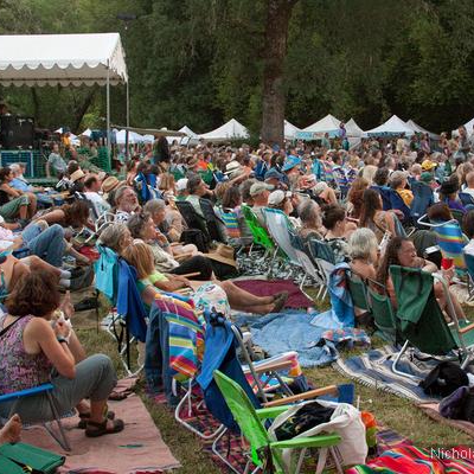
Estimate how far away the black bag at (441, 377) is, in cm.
587.5
